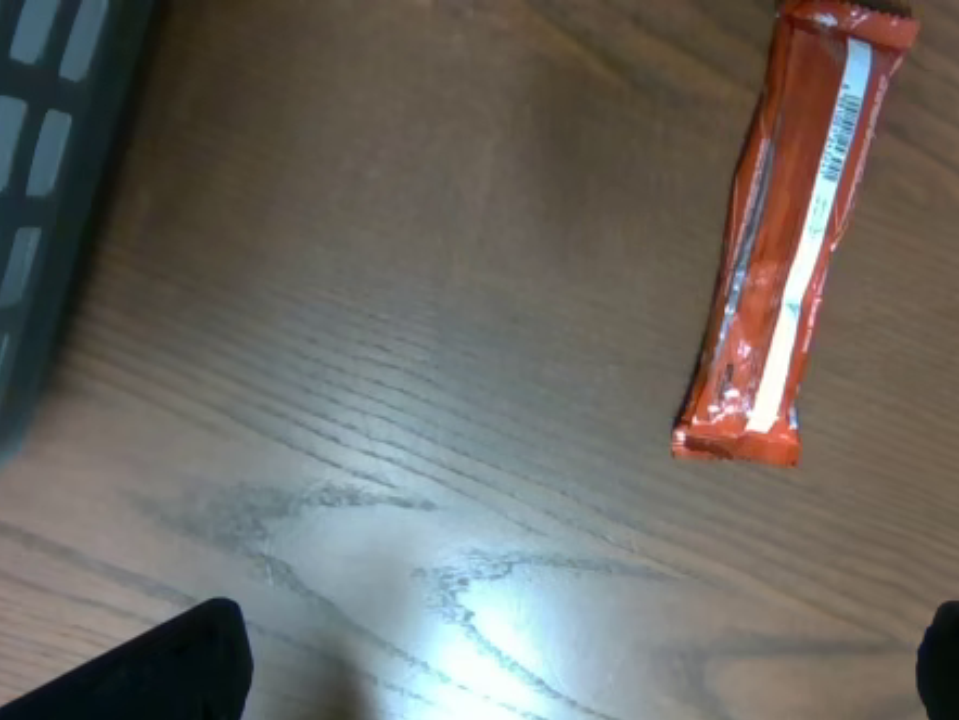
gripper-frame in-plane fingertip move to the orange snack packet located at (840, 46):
3.7 inches right, 2.9 inches up
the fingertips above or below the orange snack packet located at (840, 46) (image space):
below
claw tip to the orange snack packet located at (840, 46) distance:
9.5 inches
